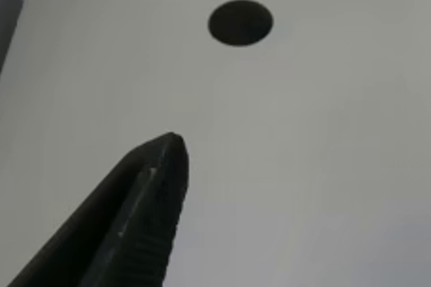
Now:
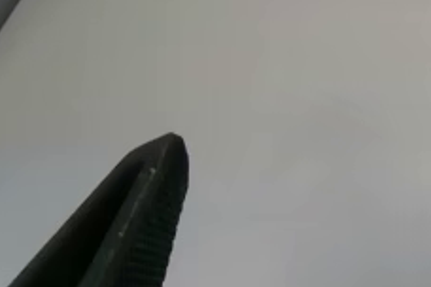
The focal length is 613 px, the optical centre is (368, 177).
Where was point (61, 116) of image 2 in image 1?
hidden
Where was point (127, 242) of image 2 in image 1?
on the gripper
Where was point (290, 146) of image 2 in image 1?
out of view
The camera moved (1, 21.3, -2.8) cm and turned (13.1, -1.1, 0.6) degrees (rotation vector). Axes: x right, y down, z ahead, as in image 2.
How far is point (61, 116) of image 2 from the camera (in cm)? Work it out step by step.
Match in image 1: hidden, so can't triangulate
Depth by eye ≈ 44.1 cm
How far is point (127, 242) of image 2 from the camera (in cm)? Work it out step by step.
Match in image 1: it moves with the camera, so can't triangulate
Depth by eye ≈ 9.1 cm
